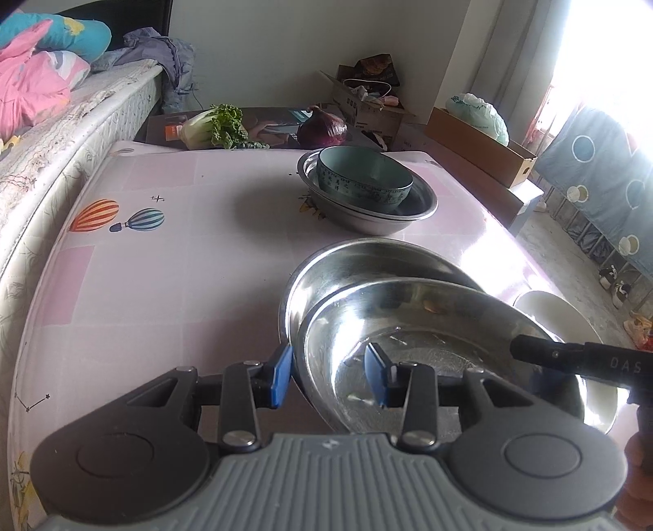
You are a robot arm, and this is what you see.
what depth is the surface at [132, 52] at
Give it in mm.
roughly 804 millimeters
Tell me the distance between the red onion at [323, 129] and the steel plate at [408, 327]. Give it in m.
roughly 0.477 meters
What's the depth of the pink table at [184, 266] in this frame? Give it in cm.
roughly 25.5 centimeters
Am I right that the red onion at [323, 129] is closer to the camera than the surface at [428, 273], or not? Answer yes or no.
no
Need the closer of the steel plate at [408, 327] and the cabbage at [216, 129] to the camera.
the steel plate
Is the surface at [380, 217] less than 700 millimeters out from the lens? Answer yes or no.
yes
